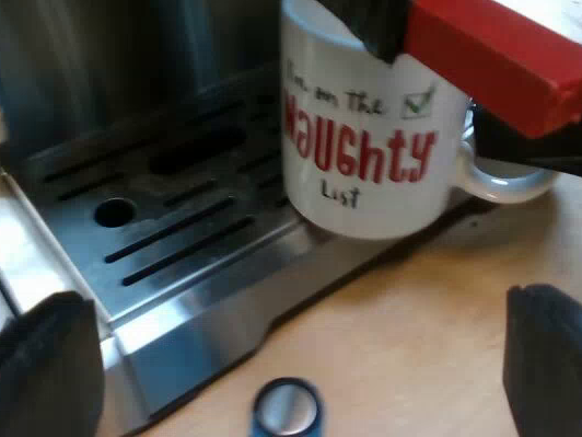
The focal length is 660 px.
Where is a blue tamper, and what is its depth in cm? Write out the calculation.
Location: (286, 410)
Endpoints: (253, 406), (322, 406)
Size in pixels = 322 - 253 = 69 px
Physical size ≈ 2.3 cm
Distance from the camera = focal length * physical size / size in pixels = 660 * 2.3 / 69 = 22.0 cm
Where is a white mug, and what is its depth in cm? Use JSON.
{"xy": [369, 152], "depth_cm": 25.6}
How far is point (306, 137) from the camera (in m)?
0.267
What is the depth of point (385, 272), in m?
0.352
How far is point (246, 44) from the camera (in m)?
0.373
